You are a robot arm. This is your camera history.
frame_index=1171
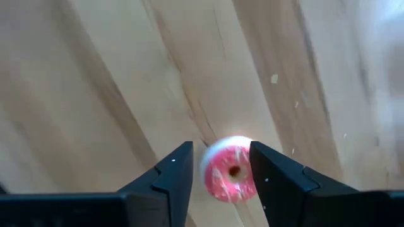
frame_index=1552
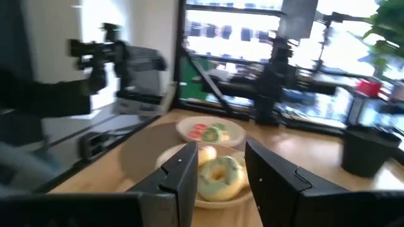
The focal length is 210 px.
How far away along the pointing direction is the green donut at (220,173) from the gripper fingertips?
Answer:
8.0 inches
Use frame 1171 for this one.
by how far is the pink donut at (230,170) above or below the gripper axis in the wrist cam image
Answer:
1.1 inches down
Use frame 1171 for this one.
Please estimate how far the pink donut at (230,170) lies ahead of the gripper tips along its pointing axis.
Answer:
0.8 inches
